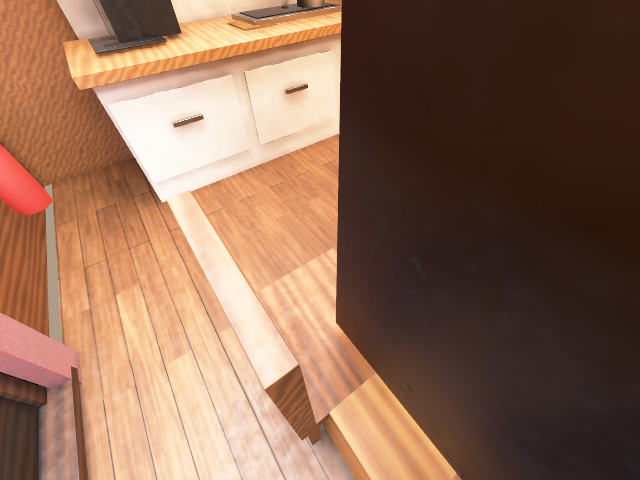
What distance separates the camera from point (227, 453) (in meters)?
1.052

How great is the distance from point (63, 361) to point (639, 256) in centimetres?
176.3

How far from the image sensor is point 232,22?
2.012 metres

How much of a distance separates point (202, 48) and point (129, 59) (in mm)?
399

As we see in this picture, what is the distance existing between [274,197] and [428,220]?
1857 millimetres

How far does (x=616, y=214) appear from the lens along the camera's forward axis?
17.2 cm

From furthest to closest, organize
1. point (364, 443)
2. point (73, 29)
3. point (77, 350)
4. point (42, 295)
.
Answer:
point (73, 29), point (42, 295), point (77, 350), point (364, 443)

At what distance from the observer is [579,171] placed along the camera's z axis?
17.7 cm

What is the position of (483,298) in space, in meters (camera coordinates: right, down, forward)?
(0.177, 0.063, 0.294)

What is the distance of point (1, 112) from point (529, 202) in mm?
3052

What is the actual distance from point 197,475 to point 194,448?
3.46 inches

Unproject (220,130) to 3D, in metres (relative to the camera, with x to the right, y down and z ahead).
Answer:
(-0.730, -0.803, 1.992)

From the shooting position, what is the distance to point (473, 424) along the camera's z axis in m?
0.431

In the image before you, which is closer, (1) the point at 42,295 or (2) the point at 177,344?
(2) the point at 177,344

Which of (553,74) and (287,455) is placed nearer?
(553,74)

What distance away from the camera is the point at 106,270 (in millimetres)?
1667

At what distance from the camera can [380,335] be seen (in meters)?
0.576

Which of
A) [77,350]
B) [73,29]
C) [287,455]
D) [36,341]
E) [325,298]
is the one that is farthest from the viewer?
[73,29]

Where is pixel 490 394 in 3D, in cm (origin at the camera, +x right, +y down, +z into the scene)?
(22.6, 20.5, 36.0)

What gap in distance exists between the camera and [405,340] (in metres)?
0.492

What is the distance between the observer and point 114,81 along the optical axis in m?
1.438

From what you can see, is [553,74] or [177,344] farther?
[177,344]

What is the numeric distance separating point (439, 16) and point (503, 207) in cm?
15.7
